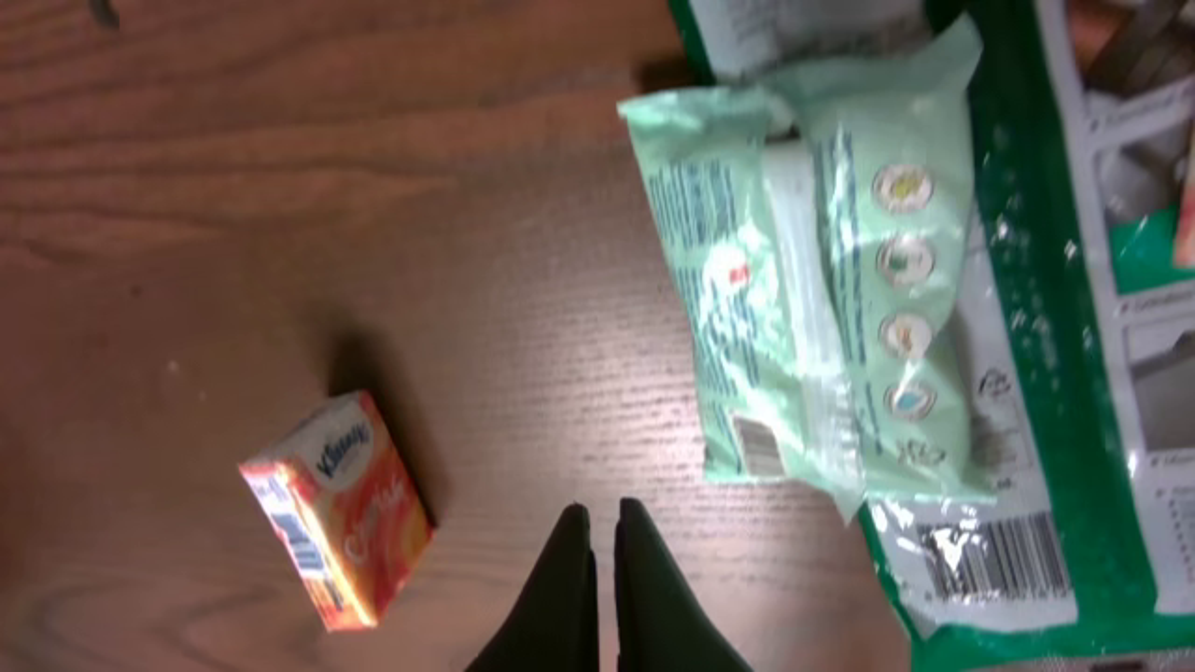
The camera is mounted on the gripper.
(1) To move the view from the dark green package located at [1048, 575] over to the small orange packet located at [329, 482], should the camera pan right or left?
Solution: left
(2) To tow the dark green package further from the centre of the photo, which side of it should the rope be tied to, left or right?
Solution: right
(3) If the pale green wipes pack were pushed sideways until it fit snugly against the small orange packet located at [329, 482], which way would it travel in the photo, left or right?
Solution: left
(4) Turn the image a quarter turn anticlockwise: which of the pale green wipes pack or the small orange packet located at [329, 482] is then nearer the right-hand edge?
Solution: the small orange packet
